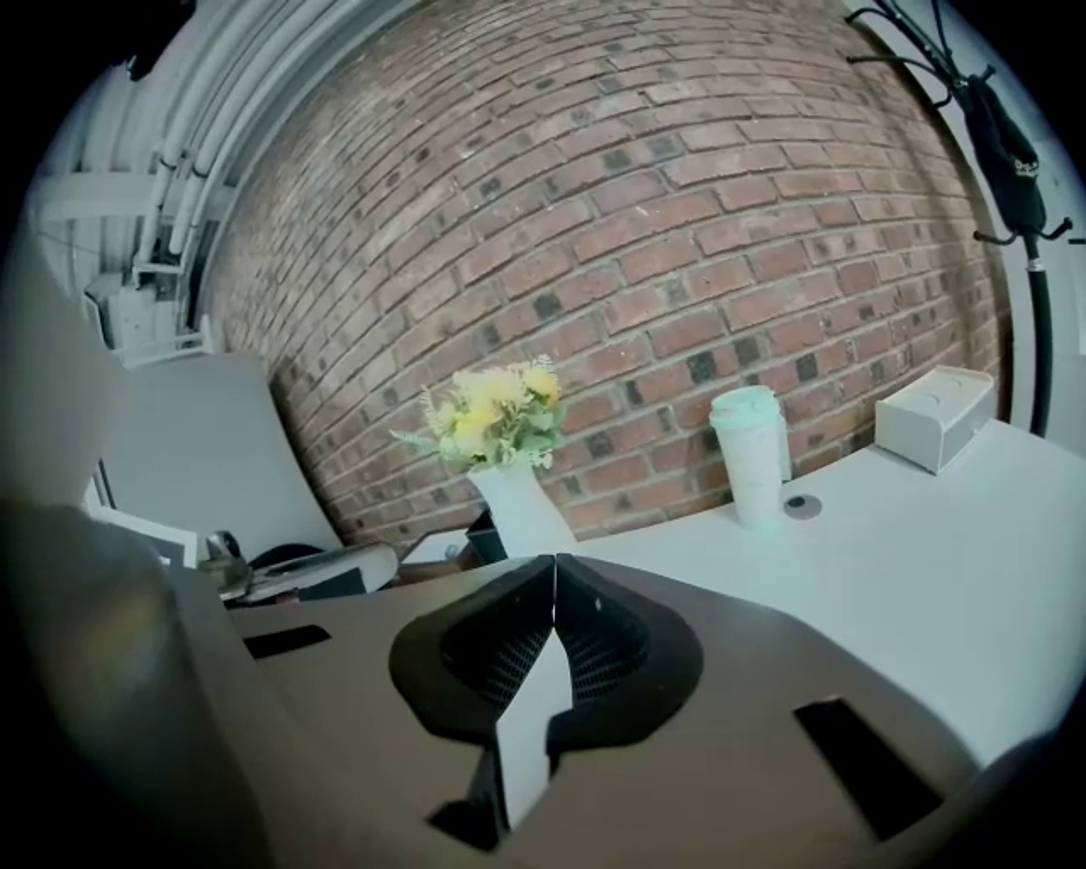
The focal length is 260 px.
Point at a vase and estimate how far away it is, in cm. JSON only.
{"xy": [530, 523], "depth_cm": 29.0}
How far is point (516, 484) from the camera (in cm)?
28.3
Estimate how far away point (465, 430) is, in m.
0.269
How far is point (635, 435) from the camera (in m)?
0.401
